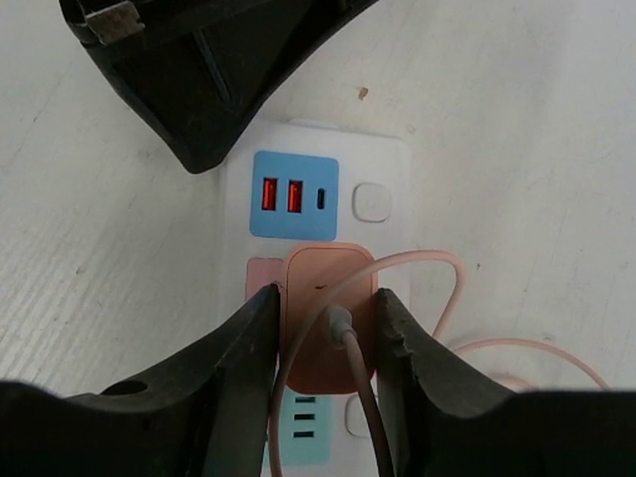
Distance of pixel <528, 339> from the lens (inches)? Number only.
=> 9.3
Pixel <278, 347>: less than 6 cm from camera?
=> No.
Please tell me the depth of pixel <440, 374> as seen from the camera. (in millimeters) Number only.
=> 83
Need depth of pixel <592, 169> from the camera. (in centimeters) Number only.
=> 25.7
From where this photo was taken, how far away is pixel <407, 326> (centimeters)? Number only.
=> 11.0
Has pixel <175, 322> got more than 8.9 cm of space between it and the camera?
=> Yes.
